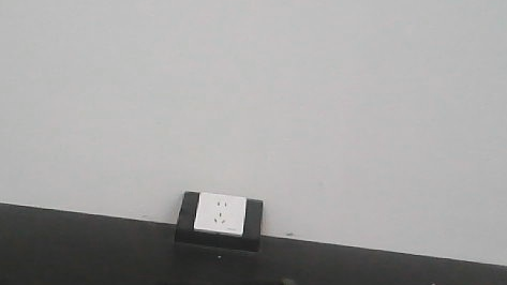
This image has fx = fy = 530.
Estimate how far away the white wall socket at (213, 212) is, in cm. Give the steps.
Physical span ~ 8.5 cm
Edges: (196, 210), (244, 217)
Span in the image = sqrt((244 - 196)**2 + (217 - 210)**2) = 49 px
Distance from the camera = focal length * physical span / span in the image = 530 * 8.5 / 49 = 91.9 cm
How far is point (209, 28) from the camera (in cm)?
89.5
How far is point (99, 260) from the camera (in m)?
0.803
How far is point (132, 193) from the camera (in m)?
0.979
